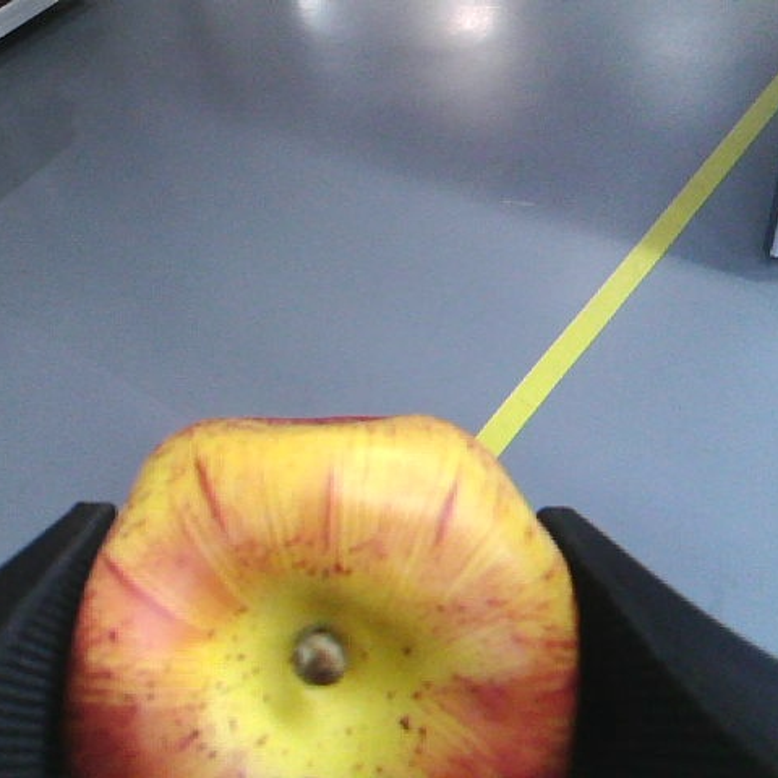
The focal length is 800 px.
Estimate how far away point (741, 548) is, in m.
1.163
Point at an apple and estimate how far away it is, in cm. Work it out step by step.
Position in the image: (333, 598)
Endpoints: (85, 597), (572, 597)
Span in the image = 572 - 85 = 487 px
Physical span ~ 5.9 cm
Distance from the camera = focal length * physical span / span in the image = 800 * 5.9 / 487 = 9.7 cm
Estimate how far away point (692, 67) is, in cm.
199.8
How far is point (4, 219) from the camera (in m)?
2.302
